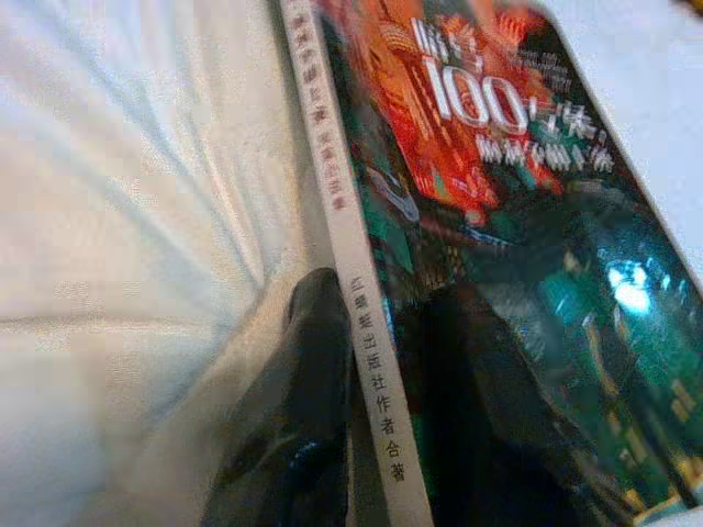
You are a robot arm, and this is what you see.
farther from camera: the spot at (32, 450) or the spot at (151, 122)?
=> the spot at (151, 122)
Depth to the spot at (625, 357), please. Roughly is fine.
=> 12 cm
If I'm looking through this camera, how far away is the spot at (196, 213)? Roughly is fine.
=> 10 cm
Less than 7 cm from the camera: is that where the spot at (625, 261) is? True or false?
=> false
